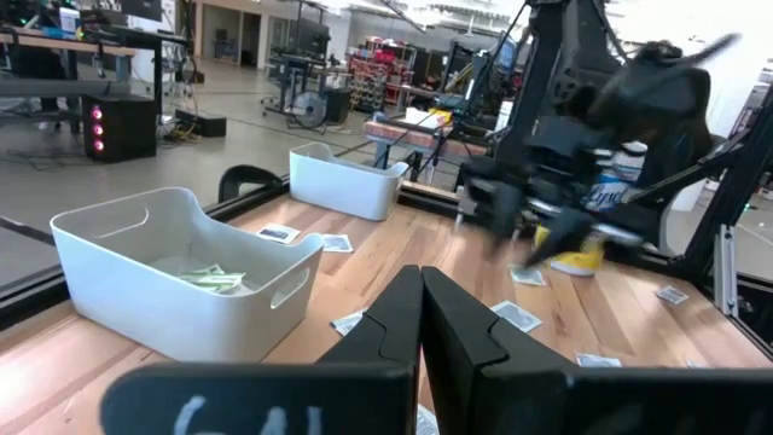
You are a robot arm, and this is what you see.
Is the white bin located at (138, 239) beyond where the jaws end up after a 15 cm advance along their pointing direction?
Yes
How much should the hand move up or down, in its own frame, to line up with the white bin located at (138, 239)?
Down: 9.4 cm
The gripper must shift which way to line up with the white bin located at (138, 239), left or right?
Left
